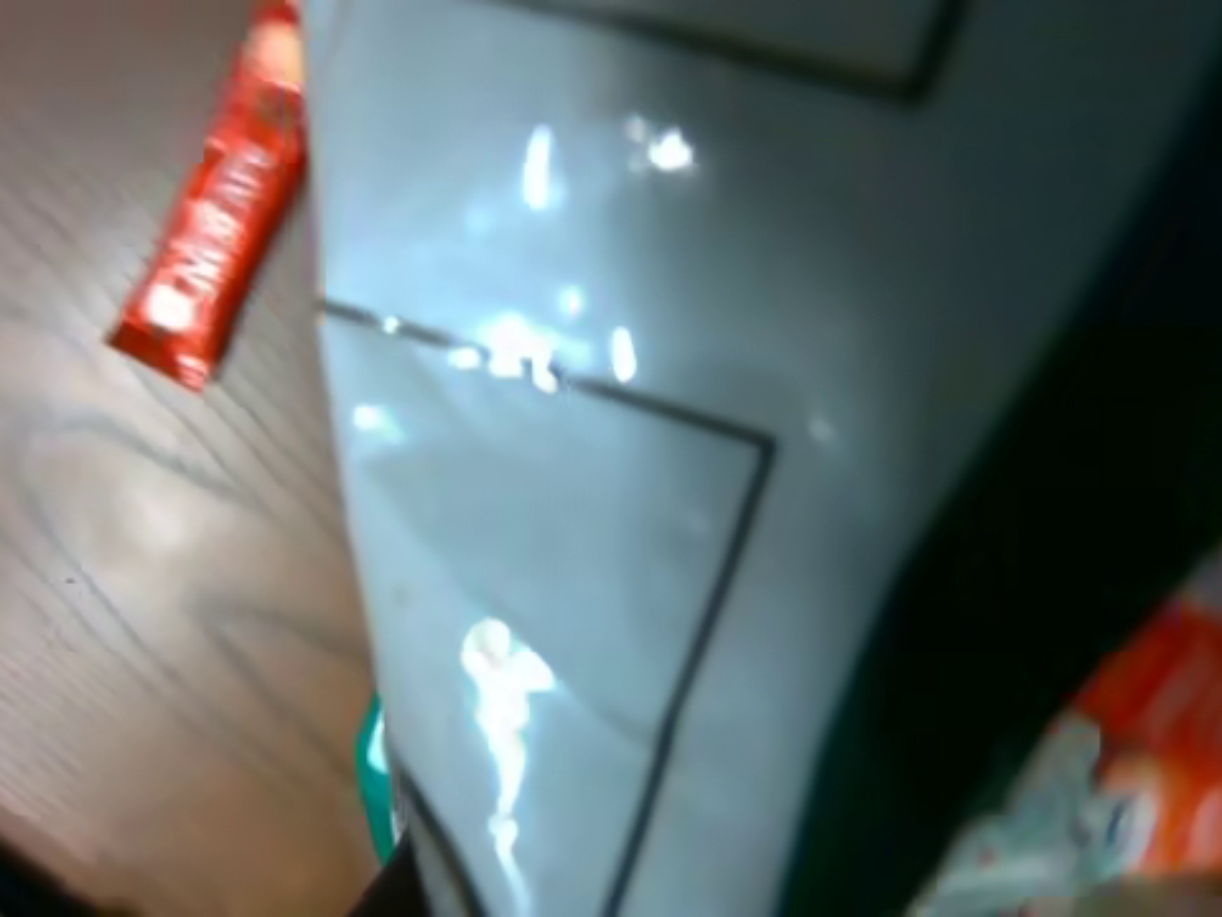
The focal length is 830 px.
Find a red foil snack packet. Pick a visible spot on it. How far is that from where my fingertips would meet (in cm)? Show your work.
Where the fingertips would meet: pixel (520, 758), depth ≈ 9.5 cm
Red foil snack packet: pixel (176, 327), depth ≈ 26.8 cm
Ahead = object depth - fingertip depth = 26.8 - 9.5 = 17.3 cm
Right of the fingertips ≈ -11.2 cm
Down from the fingertips ≈ -7.6 cm
Straight-line distance = √(ahead² + right² + down²) = √(17.3² + (-11.2)² + (-7.6)²) = 22.0 cm
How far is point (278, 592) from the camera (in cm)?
30.2
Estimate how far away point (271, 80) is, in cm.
24.1
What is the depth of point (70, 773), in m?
0.334
